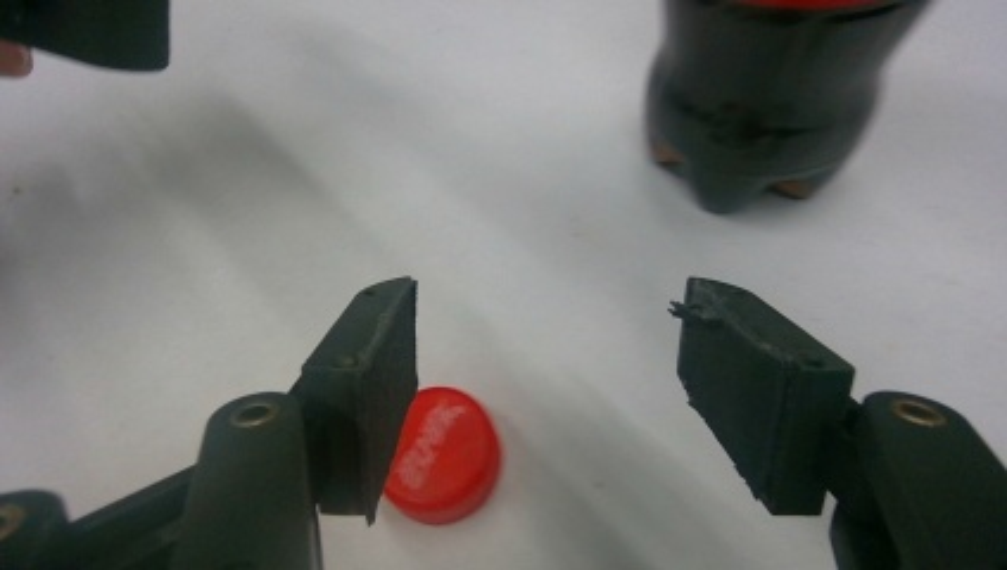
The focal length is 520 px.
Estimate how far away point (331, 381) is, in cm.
6.5
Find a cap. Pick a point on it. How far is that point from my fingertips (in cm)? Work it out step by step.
Where the fingertips would meet: at (543, 314), depth ≈ 11.2 cm
Cap: at (442, 452), depth ≈ 11.9 cm
Ahead = object depth - fingertip depth = 11.9 - 11.2 = 0.7 cm
Right of the fingertips ≈ -2.3 cm
Down from the fingertips ≈ 3.2 cm
Straight-line distance = √(ahead² + right² + down²) = √(0.7² + (-2.3)² + 3.2²) = 4.0 cm
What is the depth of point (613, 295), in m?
0.15
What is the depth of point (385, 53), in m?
0.23
